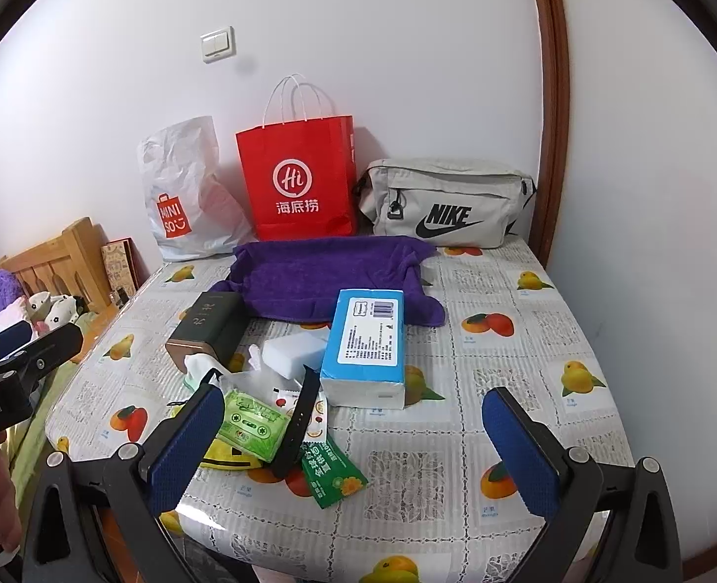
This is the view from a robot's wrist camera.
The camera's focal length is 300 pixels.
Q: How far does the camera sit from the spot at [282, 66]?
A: ~55.1cm.
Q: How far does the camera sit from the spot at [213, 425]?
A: ~9.3cm.
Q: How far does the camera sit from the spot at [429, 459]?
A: ~27.6cm.
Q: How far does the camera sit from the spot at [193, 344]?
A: ~34.7cm.
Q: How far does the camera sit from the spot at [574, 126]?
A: ~49.9cm.
